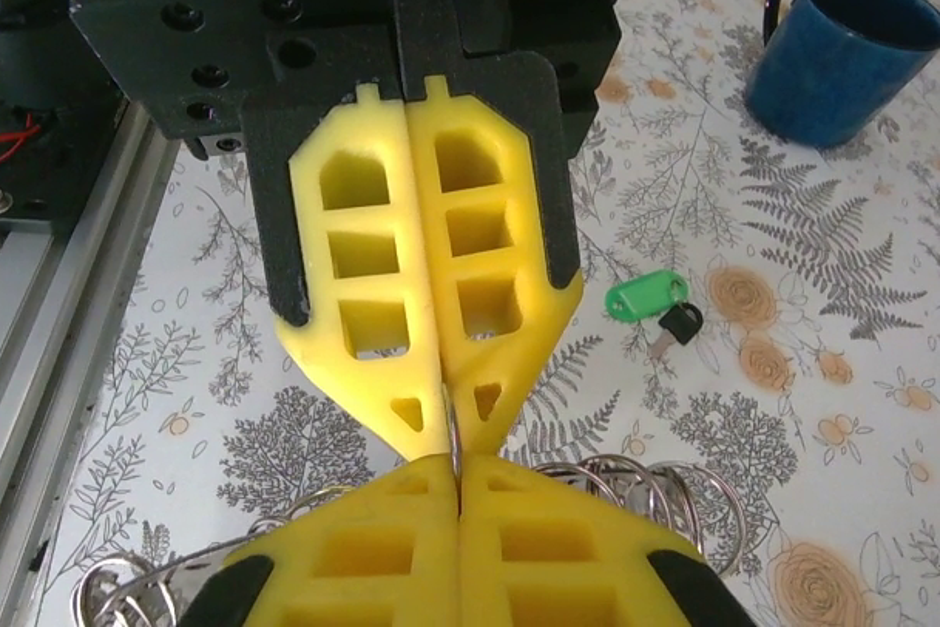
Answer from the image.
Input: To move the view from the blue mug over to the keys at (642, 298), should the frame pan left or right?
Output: left
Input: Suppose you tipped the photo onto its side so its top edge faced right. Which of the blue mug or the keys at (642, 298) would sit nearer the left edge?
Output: the keys
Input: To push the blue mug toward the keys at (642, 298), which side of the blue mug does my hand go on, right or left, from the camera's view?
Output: right
